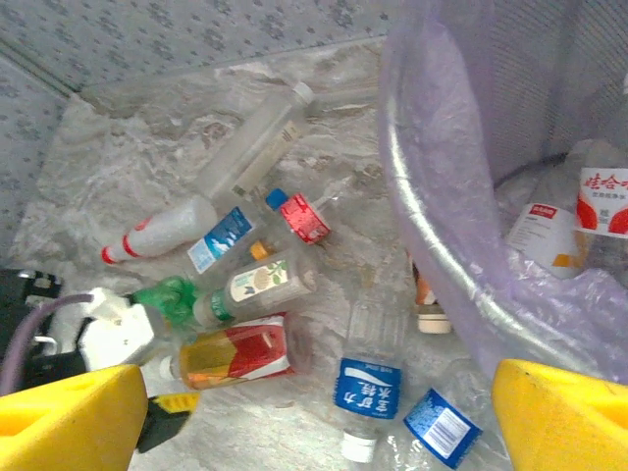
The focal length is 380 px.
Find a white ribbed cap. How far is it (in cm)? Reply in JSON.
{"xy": [358, 450], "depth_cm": 35.0}
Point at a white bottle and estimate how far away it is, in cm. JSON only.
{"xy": [178, 226], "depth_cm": 51.4}
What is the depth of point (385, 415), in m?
0.346
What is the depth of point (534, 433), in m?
0.078
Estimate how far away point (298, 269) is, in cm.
42.1
